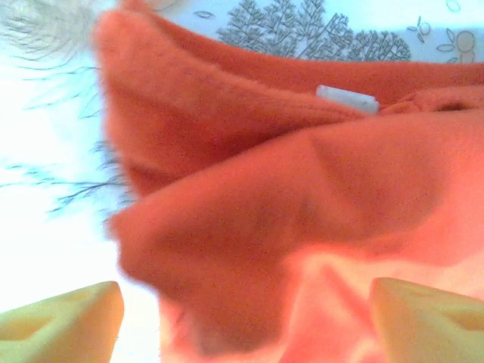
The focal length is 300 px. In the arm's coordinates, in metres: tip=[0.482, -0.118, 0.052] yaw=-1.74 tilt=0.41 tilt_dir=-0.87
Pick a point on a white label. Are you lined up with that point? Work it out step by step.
White label: pixel (346, 99)
Going straight down, the gripper lands at: (226, 257)
Error right in the image ≈ 0.050 m
Error up in the image ≈ 0.064 m
Image right, in the arm's axes = (cos(yaw), sin(yaw)) = (cos(-1.74), sin(-1.74)) = (-0.168, -0.986)
Image up, in the arm's axes = (-sin(yaw), cos(yaw)) = (0.986, -0.168)
Move = error right · image right + error up · image up = 0.050 · (-0.168, -0.986) + 0.064 · (0.986, -0.168) = (0.055, -0.060) m
New position = tip + move = (0.482, -0.118) + (0.055, -0.060) = (0.537, -0.178) m
Length of the move = √(0.055² + (-0.060)²) = 0.081 m
Lined up (within 0.02 m)? 0.081 ≥ 0.02, so no
